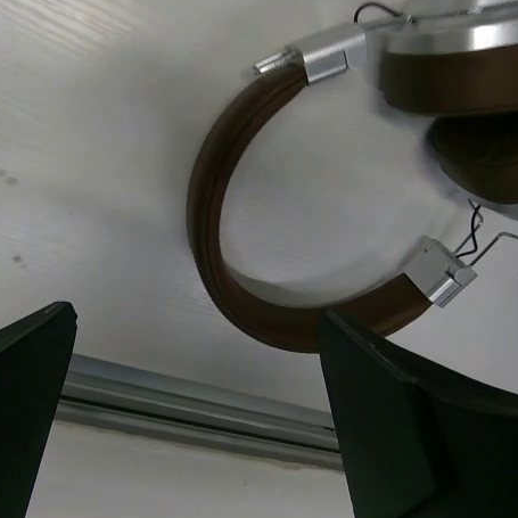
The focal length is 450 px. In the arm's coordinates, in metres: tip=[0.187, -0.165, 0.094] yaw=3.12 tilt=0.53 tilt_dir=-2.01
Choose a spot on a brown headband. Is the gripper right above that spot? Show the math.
Brown headband: pixel (389, 306)
Where the gripper would land: (160, 230)
Gap right in the picture ≈ 0.123 m
Gap up in the picture ≈ -0.044 m
Picture right, in the arm's axes = (cos(yaw), sin(yaw)) = (cos(3.12), sin(3.12)) = (-1.000, 0.022)
Picture up, in the arm's axes = (-sin(yaw), cos(yaw)) = (-0.022, -1.000)
Move = gap right × picture right + gap up × picture up = 0.123 × (-1.000, 0.022) + (-0.044) × (-0.022, -1.000) = (-0.122, 0.047) m
Target = tip + move = (0.187, -0.165) + (-0.122, 0.047) = (0.065, -0.118) m
Distance to move = √((-0.122)² + 0.047²) = 0.131 m
Lined up (within 0.02 m)? 0.131 ≥ 0.02, so no
